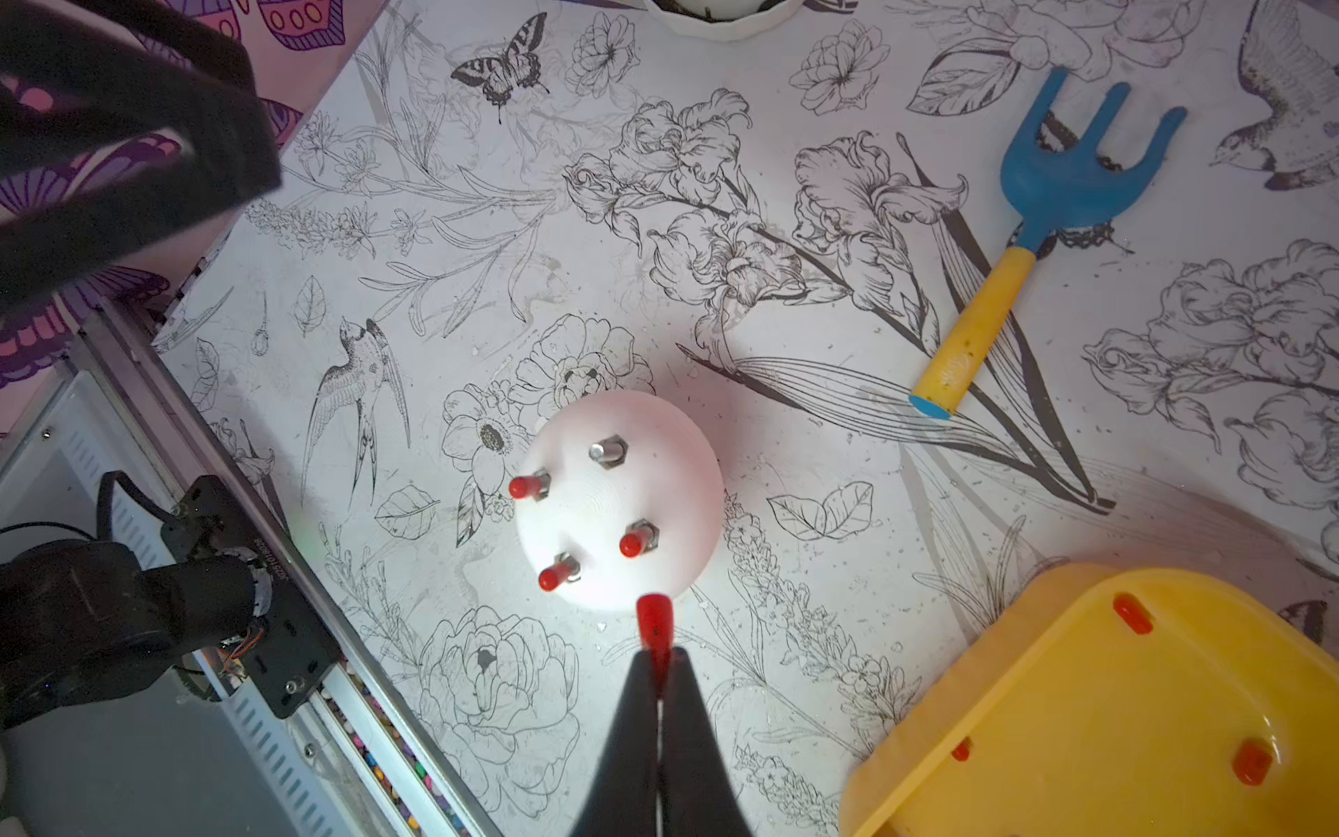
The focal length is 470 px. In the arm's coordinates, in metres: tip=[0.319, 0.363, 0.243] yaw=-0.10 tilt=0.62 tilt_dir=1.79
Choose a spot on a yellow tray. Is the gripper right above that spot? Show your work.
Yellow tray: pixel (1095, 722)
Going straight down, the gripper lands at: (735, 533)
Error right in the image: about 0.199 m
Error up in the image: about -0.092 m
Image right, in the arm's axes = (cos(yaw), sin(yaw)) = (cos(-0.10), sin(-0.10)) = (0.995, -0.100)
Image up, in the arm's axes = (-sin(yaw), cos(yaw)) = (0.100, 0.995)
Move = error right * image right + error up * image up = 0.199 * (0.995, -0.100) + (-0.092) * (0.100, 0.995) = (0.189, -0.111) m
Goal = tip + move = (0.319, 0.363) + (0.189, -0.111) = (0.508, 0.252) m
Distance to move = sqrt(0.189^2 + (-0.111)^2) = 0.219 m
Lined up (within 0.02 m)? 0.219 >= 0.02, so no
